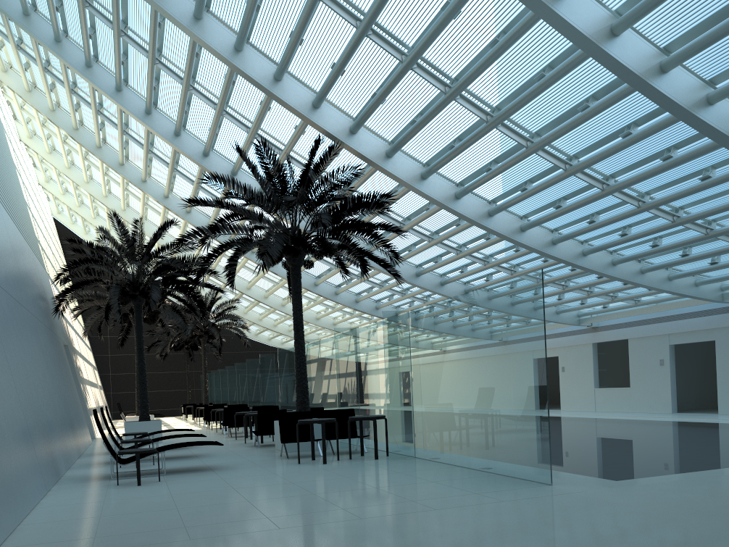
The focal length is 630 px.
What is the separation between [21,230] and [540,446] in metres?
15.1

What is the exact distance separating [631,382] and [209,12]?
17.4 m

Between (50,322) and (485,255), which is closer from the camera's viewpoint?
(50,322)

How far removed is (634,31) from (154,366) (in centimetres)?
3750

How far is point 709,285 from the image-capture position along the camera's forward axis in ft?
58.8

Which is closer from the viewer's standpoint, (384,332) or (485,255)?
(384,332)

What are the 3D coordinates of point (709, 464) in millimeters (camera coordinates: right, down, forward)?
(4990, 2726, 8781)

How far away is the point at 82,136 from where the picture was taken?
24.6 m

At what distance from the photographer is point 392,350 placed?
36.7 ft

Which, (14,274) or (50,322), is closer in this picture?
(14,274)

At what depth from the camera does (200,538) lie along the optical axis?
5.37m

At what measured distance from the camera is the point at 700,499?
612 cm

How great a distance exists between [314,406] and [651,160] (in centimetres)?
948

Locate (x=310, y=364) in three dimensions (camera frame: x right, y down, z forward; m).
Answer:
(-1.42, 2.37, 16.44)

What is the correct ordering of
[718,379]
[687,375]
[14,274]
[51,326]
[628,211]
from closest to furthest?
[14,274]
[628,211]
[51,326]
[718,379]
[687,375]

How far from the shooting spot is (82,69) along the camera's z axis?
19.1 m

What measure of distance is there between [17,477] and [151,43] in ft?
38.6

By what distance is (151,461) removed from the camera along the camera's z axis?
40.5 ft

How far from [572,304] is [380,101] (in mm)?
13180

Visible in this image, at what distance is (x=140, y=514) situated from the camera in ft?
21.8

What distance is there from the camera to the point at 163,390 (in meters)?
41.4

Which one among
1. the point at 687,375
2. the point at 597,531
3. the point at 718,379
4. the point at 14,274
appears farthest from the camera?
the point at 687,375

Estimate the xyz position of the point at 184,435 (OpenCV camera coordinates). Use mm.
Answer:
(-3886, 3440, 13221)
